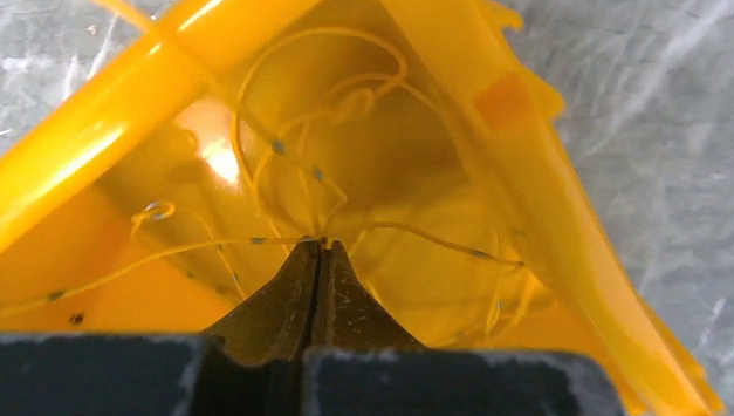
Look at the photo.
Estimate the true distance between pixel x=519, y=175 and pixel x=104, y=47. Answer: 0.113 metres
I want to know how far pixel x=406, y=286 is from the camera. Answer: 0.182 metres
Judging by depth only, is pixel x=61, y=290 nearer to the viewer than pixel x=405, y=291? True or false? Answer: True
